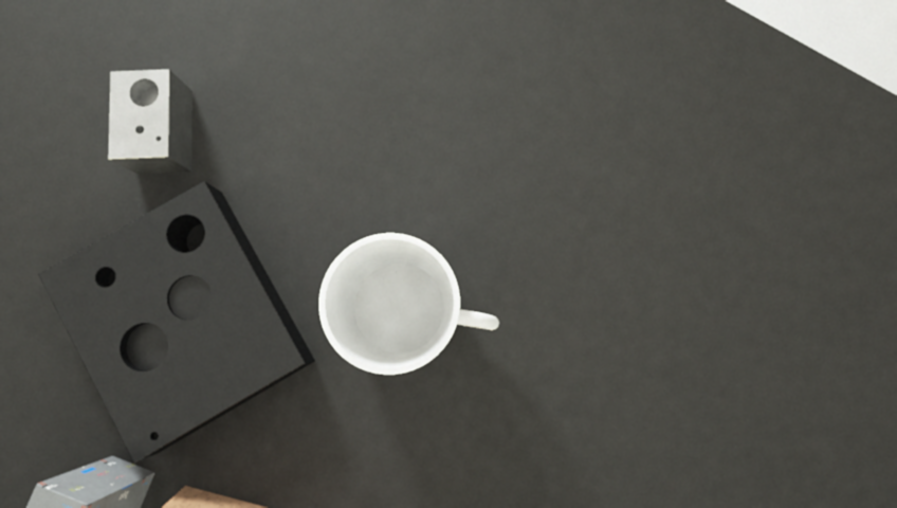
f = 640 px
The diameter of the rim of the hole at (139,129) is 0.7 centimetres.
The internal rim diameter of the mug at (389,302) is 9.2 centimetres.
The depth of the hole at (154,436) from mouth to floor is 0.7 centimetres.
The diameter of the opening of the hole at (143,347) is 3.8 centimetres.
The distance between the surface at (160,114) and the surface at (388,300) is 23.8 centimetres.
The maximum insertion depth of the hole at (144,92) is 1.9 centimetres.
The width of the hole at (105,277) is 1.7 centimetres.
